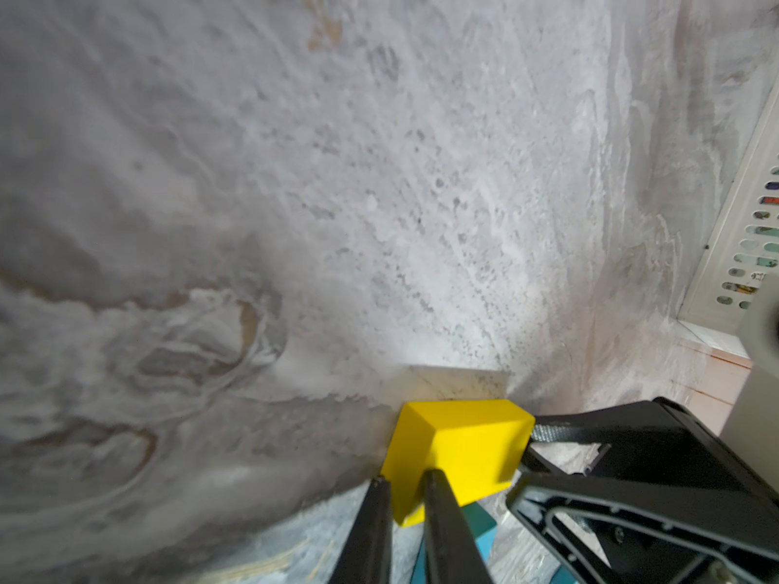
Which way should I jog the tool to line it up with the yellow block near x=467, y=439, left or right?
The yellow block near x=467, y=439? right.
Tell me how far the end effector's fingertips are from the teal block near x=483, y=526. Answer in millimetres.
Around 56 millimetres, I'd say.
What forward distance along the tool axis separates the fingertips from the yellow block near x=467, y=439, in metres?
Looks like 0.009 metres.
